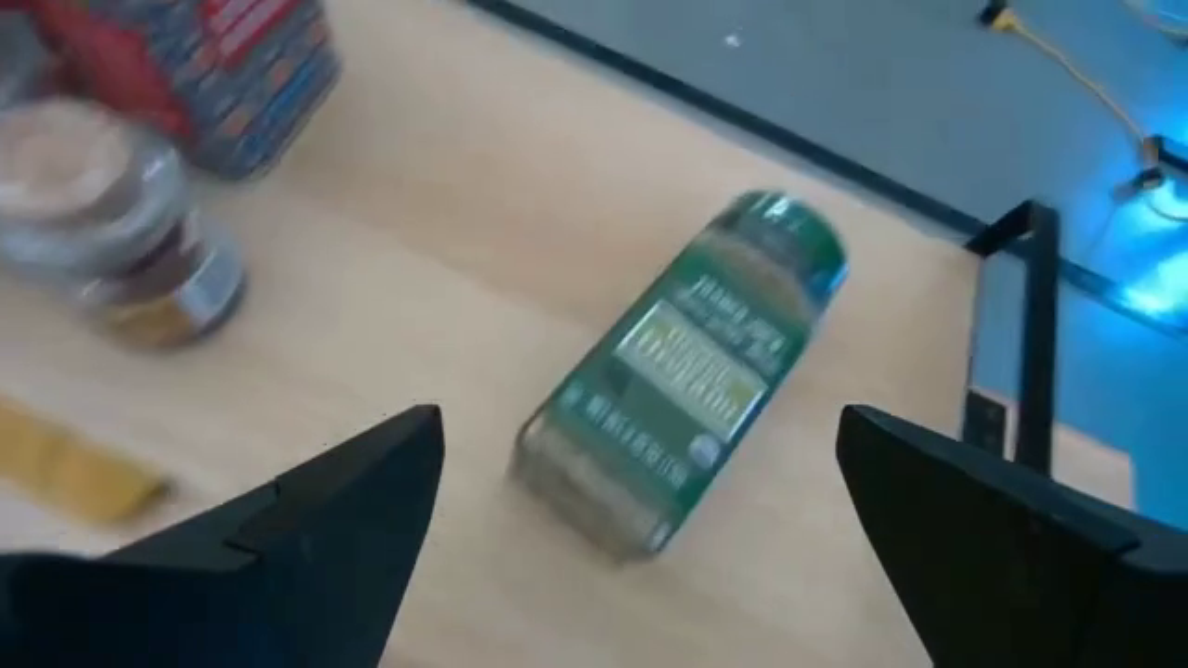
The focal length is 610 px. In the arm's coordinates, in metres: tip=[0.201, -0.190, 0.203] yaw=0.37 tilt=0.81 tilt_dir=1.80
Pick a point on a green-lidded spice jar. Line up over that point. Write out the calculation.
Green-lidded spice jar: at (628, 438)
Spot straight below the gripper: (619, 470)
Gap right in the image ≈ 0.002 m
Gap up in the image ≈ 0.007 m
Image right, in the arm's axes = (cos(yaw), sin(yaw)) = (cos(0.37), sin(0.37)) = (0.932, 0.362)
Image up, in the arm's axes = (-sin(yaw), cos(yaw)) = (-0.362, 0.932)
Move = gap right × image right + gap up × image up = 0.002 × (0.932, 0.362) + 0.007 × (-0.362, 0.932) = (-0.001, 0.007) m
Goal = tip + move = (0.201, -0.190) + (-0.001, 0.007) = (0.200, -0.183) m
Length of the move = √((-0.001)² + 0.007²) = 0.007 m
Lined up before moving (within 0.02 m)? 0.007 < 0.02, so yes
